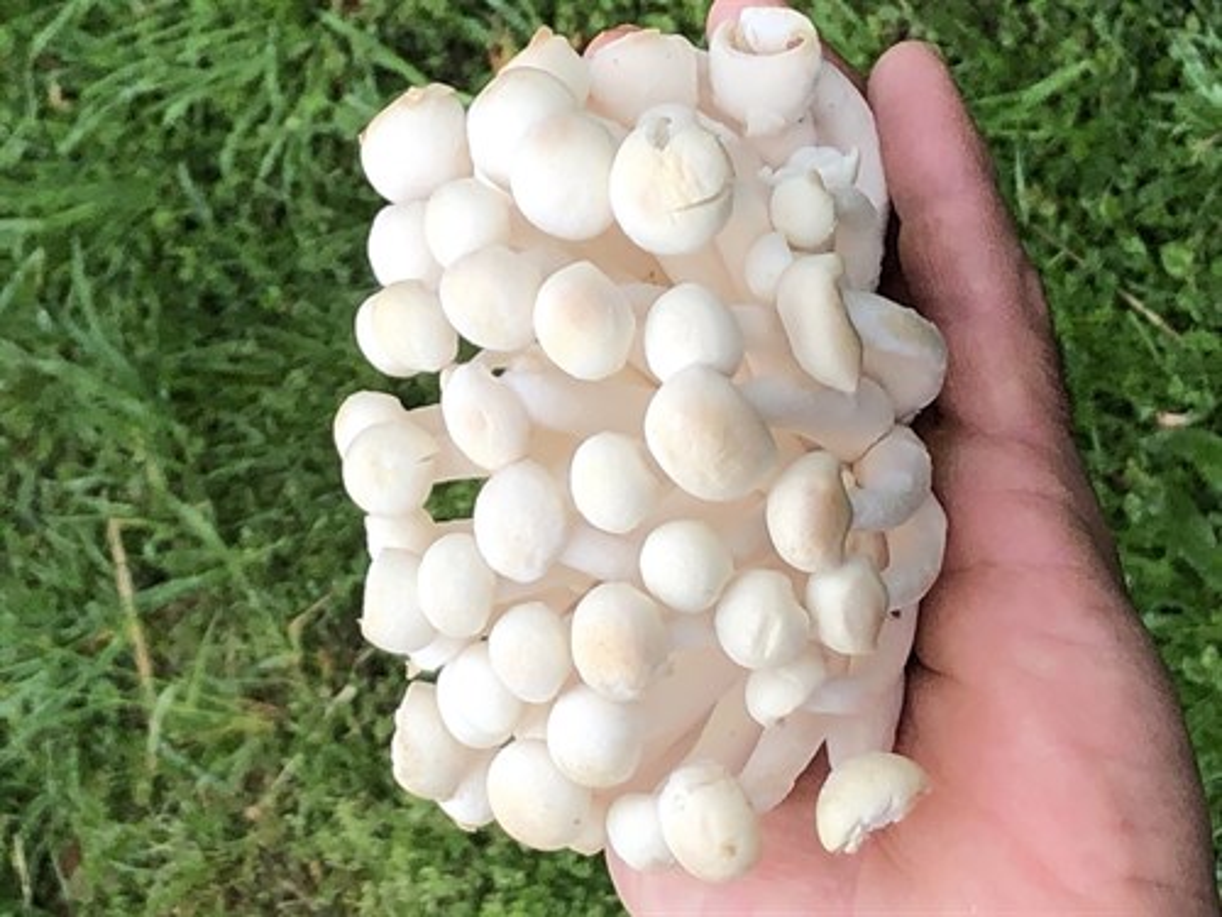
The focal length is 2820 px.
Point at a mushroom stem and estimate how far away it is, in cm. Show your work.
Pixel: (824, 412)
Endpoints: (741, 392), (888, 429)
Span in the image = √((888 - 741)² + (429 - 392)²) = 152 px
Physical span ≈ 2.4 cm
Distance = focal length · physical span / span in the image = 2820 · 2.4 / 152 = 44.5 cm
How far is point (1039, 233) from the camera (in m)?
0.621
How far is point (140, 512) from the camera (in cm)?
64.1
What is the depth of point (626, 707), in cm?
44.6
